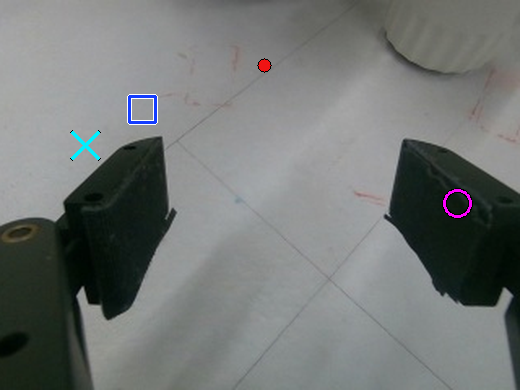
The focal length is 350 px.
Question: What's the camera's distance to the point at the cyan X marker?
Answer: 163mm, roughly.

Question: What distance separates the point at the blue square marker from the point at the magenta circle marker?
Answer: Just about 146mm.

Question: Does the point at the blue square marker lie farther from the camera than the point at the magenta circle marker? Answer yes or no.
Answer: Yes

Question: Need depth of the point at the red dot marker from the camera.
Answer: Maybe 189mm.

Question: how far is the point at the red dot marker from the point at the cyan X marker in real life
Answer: It's about 99mm.

